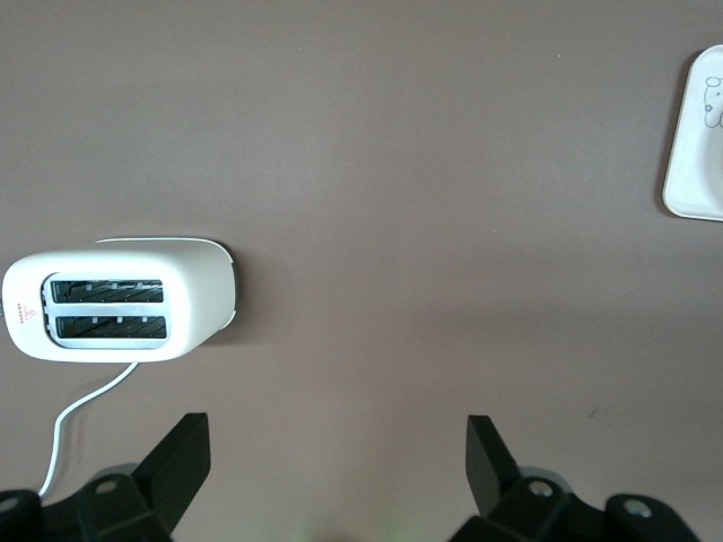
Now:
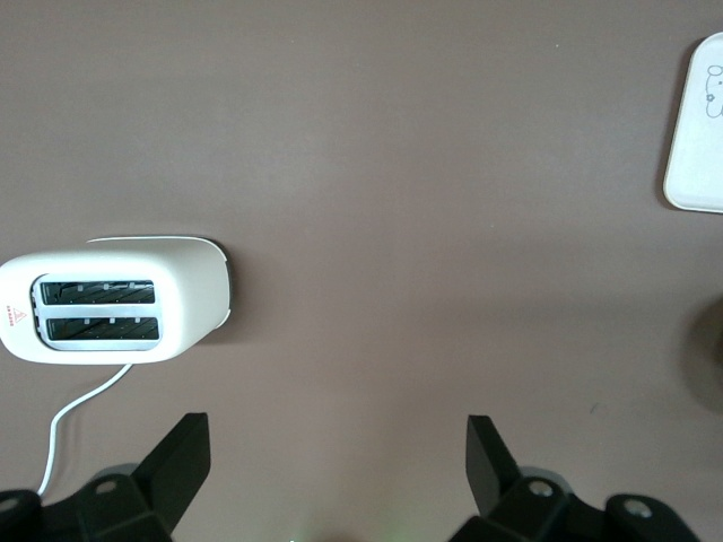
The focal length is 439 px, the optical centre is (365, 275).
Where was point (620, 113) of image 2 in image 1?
[621, 122]
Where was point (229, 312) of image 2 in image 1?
[235, 313]
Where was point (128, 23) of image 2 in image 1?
[140, 28]
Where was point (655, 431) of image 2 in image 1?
[654, 436]
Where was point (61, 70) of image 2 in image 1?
[74, 74]
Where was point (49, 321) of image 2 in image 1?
[58, 319]
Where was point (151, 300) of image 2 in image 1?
[160, 300]
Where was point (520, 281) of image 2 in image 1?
[521, 286]
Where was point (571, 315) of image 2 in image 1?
[571, 320]
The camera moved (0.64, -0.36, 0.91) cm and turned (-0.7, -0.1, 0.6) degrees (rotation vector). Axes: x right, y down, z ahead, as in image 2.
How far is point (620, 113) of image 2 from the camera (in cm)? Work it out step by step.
Same point in image 1: (621, 122)
Lens distortion: small
Without the rotation = (621, 122) rotated by (0.7, 0.1, -0.6) degrees = (622, 113)
Disparity in x = 622 − 620 = 2 px, too small to triangulate
Estimated depth ≈ 57.3 cm
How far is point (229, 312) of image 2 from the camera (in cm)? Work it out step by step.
Same point in image 1: (235, 313)
Lens distortion: small
Without the rotation = (235, 313) rotated by (0.7, 0.1, -0.6) degrees = (236, 309)
Disparity in x = 236 − 229 = 7 px, too small to triangulate
Estimated depth ≈ 63.8 cm
